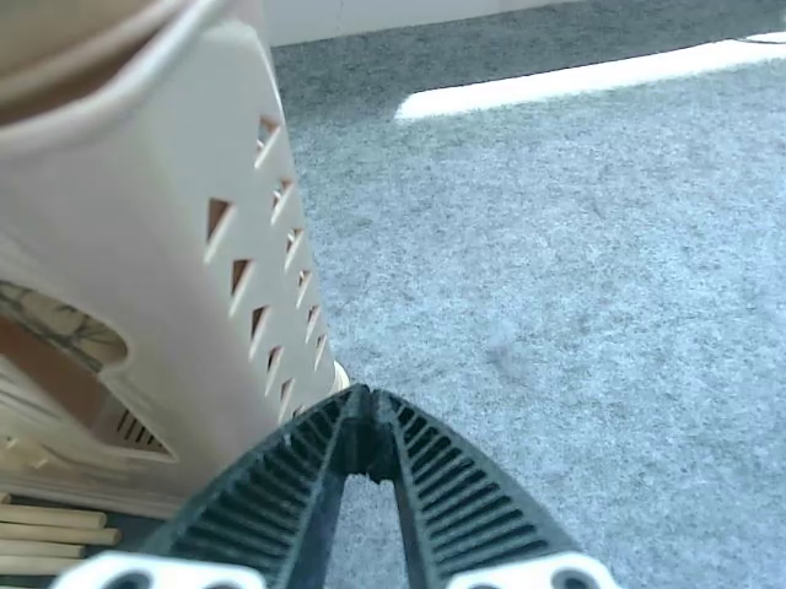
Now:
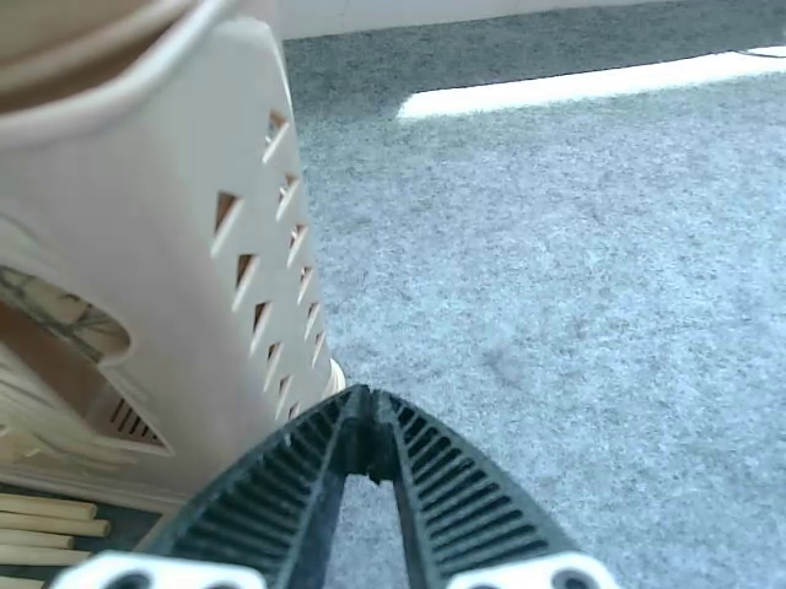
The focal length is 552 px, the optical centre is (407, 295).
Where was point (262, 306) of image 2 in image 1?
[260, 310]
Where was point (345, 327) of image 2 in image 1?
[348, 329]
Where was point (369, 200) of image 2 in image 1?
[368, 202]
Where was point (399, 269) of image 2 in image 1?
[401, 269]
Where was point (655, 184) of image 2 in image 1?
[655, 176]
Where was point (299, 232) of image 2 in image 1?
[295, 236]
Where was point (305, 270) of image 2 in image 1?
[303, 274]
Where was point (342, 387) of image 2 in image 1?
[344, 388]
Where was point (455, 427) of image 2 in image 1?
[458, 426]
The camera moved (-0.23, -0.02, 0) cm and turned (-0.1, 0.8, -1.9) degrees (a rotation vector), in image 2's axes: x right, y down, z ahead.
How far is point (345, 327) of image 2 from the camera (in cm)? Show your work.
Same point in image 1: (348, 329)
Lens distortion: small
Corrected for the turn = (348, 329) rotated by (0.1, -0.8, 1.9) degrees = (339, 326)
Shift in x = 339 − 345 = -6 px, too small to triangulate
Estimated depth ≈ 23.7 cm
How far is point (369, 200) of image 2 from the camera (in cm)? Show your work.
Same point in image 1: (368, 202)
Lens distortion: small
Corrected for the turn = (368, 202) rotated by (0.1, -0.8, 1.9) degrees = (363, 200)
Shift in x = 363 − 369 = -6 px, too small to triangulate
Estimated depth ≈ 29.1 cm
